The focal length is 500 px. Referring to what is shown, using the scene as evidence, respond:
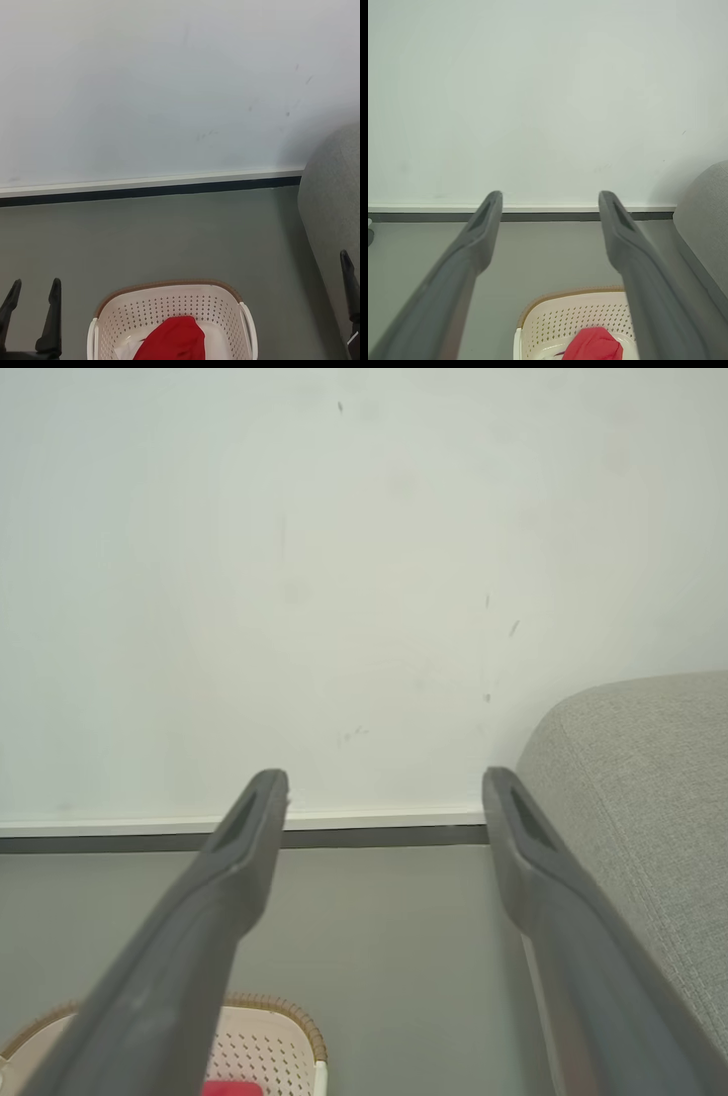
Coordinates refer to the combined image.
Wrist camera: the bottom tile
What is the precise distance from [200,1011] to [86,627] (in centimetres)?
72.3

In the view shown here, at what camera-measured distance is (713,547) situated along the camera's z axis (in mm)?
525

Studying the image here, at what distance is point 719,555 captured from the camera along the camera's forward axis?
0.526 metres

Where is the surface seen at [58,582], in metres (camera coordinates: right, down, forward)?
(-0.381, -0.187, 0.661)

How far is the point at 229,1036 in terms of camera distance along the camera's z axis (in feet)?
1.515

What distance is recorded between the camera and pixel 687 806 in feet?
0.986

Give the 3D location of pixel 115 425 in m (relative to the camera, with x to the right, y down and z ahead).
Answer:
(-0.265, -0.328, 0.568)

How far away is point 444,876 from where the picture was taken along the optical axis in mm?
719

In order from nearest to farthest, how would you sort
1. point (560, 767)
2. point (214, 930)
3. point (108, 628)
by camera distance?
point (214, 930)
point (560, 767)
point (108, 628)

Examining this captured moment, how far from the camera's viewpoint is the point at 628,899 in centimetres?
28.3

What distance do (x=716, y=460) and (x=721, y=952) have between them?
19.78 inches

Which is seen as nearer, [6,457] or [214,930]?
[214,930]

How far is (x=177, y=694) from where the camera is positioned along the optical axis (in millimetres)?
714

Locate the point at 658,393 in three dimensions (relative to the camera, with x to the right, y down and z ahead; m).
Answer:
(0.285, -0.329, 0.472)

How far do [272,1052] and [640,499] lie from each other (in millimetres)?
673

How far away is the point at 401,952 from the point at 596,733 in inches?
15.14

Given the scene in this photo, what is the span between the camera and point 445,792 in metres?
0.726

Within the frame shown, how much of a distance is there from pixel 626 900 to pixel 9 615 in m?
0.789

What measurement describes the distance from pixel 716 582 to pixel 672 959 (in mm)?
481

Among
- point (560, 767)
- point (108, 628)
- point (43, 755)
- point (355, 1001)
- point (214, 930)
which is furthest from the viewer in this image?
point (43, 755)

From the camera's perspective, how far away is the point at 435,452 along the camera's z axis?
53.0 centimetres

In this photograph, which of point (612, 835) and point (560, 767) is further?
point (560, 767)

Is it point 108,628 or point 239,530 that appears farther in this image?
point 108,628
